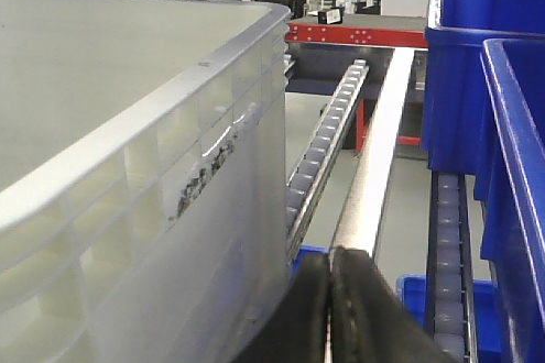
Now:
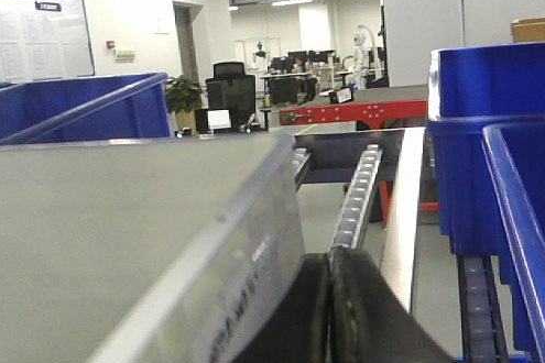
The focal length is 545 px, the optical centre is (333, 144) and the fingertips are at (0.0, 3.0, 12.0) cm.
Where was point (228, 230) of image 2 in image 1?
[212, 76]
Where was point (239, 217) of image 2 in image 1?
[225, 67]
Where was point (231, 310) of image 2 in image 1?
[207, 162]
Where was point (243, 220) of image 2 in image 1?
[228, 74]
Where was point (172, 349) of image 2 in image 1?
[139, 175]
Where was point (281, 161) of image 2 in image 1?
[273, 28]
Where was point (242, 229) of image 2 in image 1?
[226, 84]
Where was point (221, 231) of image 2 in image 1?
[205, 75]
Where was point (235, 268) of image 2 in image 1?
[215, 121]
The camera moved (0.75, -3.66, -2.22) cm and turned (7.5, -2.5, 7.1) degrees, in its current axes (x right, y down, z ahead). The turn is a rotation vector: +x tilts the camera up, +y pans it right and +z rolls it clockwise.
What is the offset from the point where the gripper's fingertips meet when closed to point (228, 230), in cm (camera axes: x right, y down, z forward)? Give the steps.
In image 1: (212, 76)
Lens distortion: small
With the camera's turn undone = (212, 76) rotated by (-7.5, 2.5, -7.1) degrees = (234, 162)
Parallax in y = 162 − 230 = -68 px
Pixels from centre = 162 − 144 = 18 px
Depth = (focal length × move down − pixels from centre × move ahead) / parallax = (545 × (-3.66) − 18 × (-2.22)) / (-68) = (-1994.7 − (-39.96)) / (-68) = -1954.74 / (-68) = 28.7 cm
Right of the camera = (x − centre x) × depth / focal length = (228 − 333) × 28.7 / 545 = -5.5 cm
Down from the camera = (y − centre y) × depth / focal length = (230 − 144) × 28.7 / 545 = 4.5 cm
Offset = (right, down, depth) − fingertips = (-5.5, 4.5, 28.7) − (0.0, 3.0, 12.0) = (-5.5, 1.5, 16.7) cm
If I closed now, would that point be between the fingertips? no
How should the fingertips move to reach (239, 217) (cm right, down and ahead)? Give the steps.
In image 1: (225, 67)
Lens distortion: small
With the camera's turn undone = (225, 67) rotated by (-7.5, 2.5, -7.1) degrees = (246, 151)
Parallax in y = 151 − 217 = -66 px
Pixels from centre = 151 − 144 = 7 px
Depth = (focal length × move down − pixels from centre × move ahead) / parallax = (545 × (-3.66) − 7 × (-2.22)) / (-66) = (-1994.7 − (-15.54)) / (-66) = -1979.16 / (-66) = 30.0 cm
Right of the camera = (x − centre x) × depth / focal length = (239 − 333) × 30.0 / 545 = -5.2 cm
Down from the camera = (y − centre y) × depth / focal length = (217 − 144) × 30.0 / 545 = 4.0 cm
Offset = (right, down, depth) − fingertips = (-5.2, 4.0, 30.0) − (0.0, 3.0, 12.0) = (-5.2, 1.0, 18.0) cm
If I closed now, would that point be between the fingertips? no
